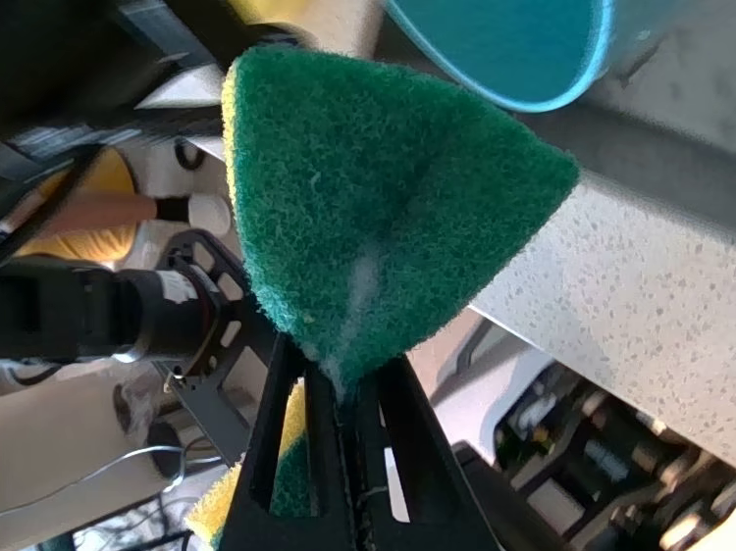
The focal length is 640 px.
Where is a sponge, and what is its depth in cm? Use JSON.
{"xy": [396, 187], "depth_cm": 9.8}
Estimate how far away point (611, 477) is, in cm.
102.3
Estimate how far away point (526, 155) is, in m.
0.10
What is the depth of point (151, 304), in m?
0.57
